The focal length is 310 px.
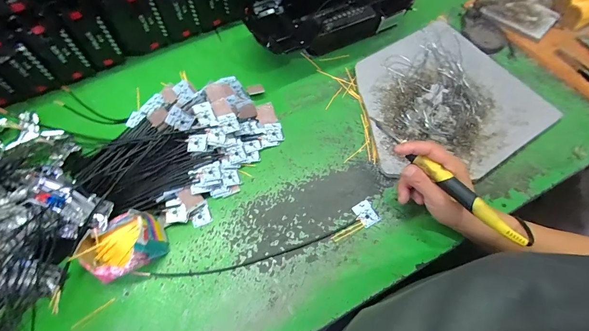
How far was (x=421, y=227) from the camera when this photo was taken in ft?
1.34

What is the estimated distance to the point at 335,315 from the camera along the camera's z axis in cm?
36.2

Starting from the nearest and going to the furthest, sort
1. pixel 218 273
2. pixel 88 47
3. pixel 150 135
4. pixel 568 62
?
pixel 218 273, pixel 150 135, pixel 88 47, pixel 568 62

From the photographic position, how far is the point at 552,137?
0.46 metres

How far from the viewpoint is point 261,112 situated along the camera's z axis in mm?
480

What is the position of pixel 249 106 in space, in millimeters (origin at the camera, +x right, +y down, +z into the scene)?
(-67, -88, 468)

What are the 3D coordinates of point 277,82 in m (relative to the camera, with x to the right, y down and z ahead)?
(-0.027, -0.137, 0.516)

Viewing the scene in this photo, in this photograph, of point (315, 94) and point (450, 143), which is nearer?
point (450, 143)

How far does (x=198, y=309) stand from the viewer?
14.30 inches

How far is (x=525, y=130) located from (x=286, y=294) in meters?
0.42

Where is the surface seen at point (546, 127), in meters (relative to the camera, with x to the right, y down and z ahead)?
(0.373, -0.055, 0.466)

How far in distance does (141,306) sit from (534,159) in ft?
1.84

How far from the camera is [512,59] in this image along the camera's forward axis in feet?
1.80

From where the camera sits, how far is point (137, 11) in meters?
0.48

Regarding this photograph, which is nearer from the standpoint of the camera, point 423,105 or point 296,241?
point 296,241

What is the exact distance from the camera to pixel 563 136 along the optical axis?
466 mm

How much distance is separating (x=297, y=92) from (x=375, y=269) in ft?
0.96

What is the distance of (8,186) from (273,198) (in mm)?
338

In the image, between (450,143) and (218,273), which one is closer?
(218,273)

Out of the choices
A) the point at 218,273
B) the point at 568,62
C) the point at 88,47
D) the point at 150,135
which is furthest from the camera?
the point at 568,62

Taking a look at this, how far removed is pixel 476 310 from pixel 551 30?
0.57m

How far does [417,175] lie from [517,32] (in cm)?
41.1

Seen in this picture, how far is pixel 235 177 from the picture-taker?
17.14 inches
